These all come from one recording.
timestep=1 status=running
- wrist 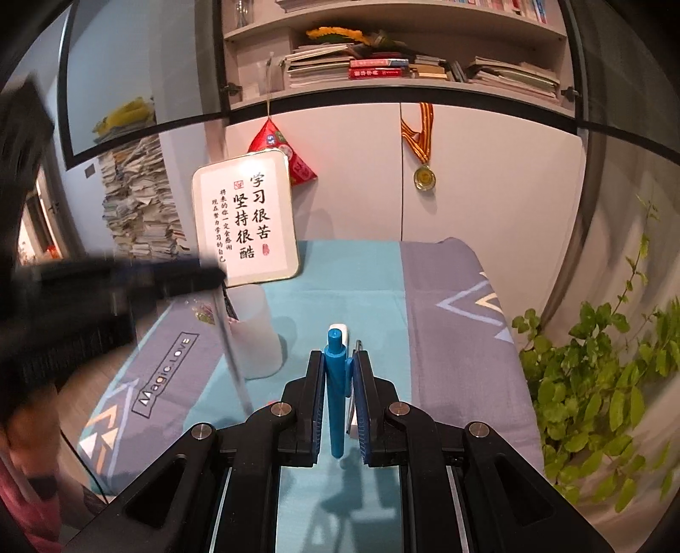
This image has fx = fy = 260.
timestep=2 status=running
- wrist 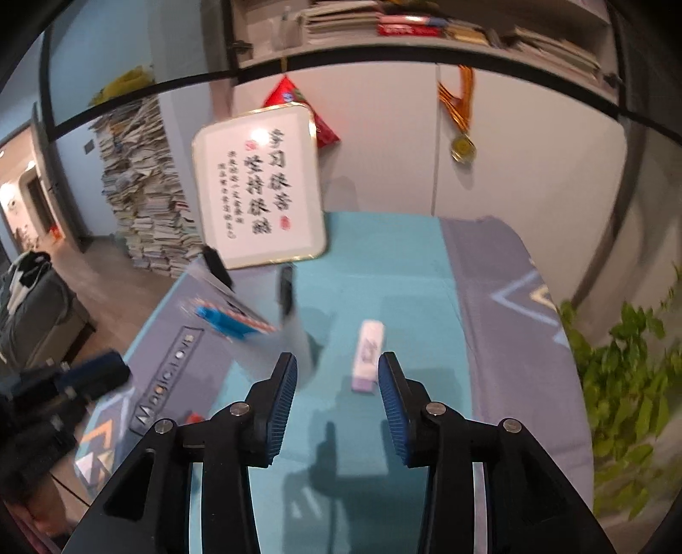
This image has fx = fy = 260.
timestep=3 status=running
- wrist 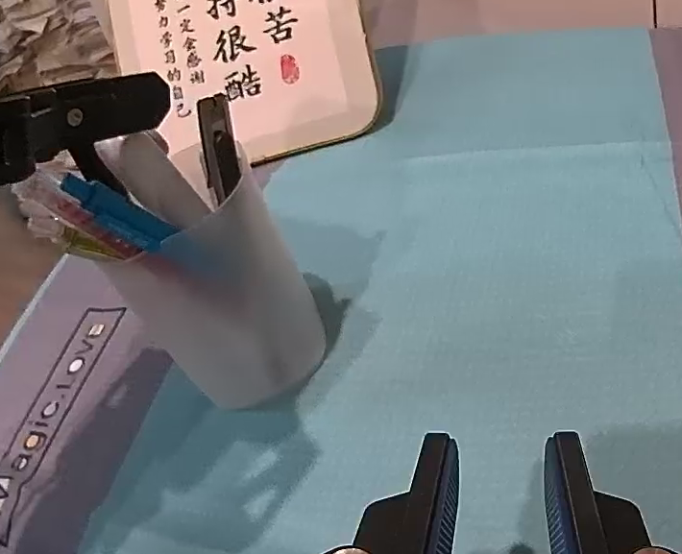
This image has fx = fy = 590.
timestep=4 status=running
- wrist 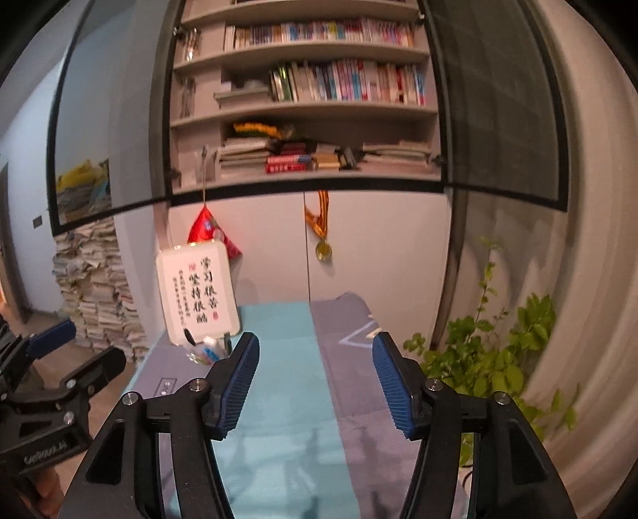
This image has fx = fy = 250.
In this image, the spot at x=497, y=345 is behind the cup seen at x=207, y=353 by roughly 24.5 cm.
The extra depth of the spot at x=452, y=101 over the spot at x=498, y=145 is 12.9 cm.
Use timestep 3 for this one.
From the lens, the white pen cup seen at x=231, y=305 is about 21.9 cm away.
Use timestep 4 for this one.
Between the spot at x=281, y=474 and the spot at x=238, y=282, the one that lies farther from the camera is the spot at x=238, y=282.
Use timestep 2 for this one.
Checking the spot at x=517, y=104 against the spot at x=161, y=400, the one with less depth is the spot at x=161, y=400.
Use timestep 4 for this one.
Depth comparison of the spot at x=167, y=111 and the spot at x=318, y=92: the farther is the spot at x=318, y=92.
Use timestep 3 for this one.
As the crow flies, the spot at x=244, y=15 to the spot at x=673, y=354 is 34.2 cm.
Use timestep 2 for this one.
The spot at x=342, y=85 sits 45.3 cm from the camera.
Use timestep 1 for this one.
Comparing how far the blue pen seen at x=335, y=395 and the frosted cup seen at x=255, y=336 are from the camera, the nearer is the blue pen.
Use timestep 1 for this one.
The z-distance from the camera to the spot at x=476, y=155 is 51.7 cm.
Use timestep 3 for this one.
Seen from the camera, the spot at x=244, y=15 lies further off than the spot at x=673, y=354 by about 18.1 cm.
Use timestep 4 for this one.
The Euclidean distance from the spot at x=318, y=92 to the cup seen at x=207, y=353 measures 94.7 cm.
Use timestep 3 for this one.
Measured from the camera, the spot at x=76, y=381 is 32.1 cm away.
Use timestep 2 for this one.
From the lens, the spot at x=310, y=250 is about 38.2 cm away.
